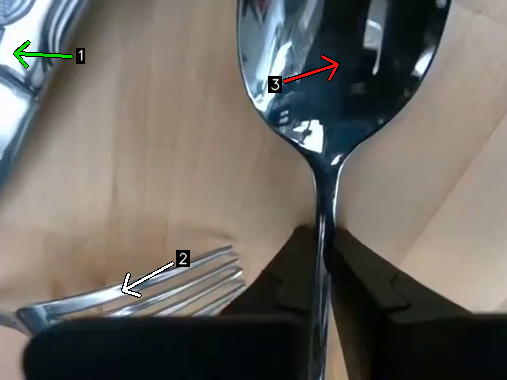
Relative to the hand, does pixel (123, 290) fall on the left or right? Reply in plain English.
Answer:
It's left for pixel (123, 290).
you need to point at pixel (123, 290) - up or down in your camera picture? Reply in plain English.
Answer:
Down, in its own frame.
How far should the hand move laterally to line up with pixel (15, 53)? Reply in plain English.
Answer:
7.2 cm left, roughly.
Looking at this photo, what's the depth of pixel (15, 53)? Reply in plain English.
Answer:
Roughly 7.6 cm from the viewpoint.
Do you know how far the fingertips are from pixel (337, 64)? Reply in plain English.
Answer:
I'd put it at 5.7 cm.
